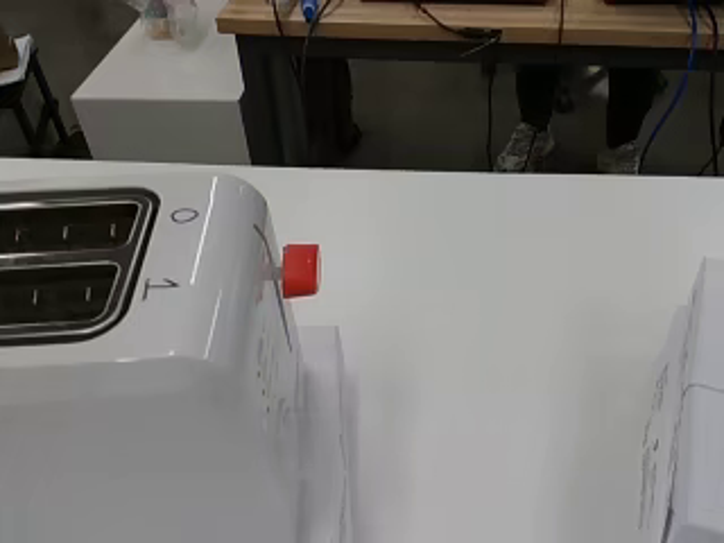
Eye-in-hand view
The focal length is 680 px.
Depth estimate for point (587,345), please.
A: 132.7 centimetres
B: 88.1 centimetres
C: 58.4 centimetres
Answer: C
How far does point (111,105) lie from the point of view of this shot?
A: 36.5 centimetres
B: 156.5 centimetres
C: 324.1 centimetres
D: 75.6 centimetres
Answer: B
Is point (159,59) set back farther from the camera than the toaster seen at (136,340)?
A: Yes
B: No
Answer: A
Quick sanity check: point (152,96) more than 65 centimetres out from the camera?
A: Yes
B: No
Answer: A
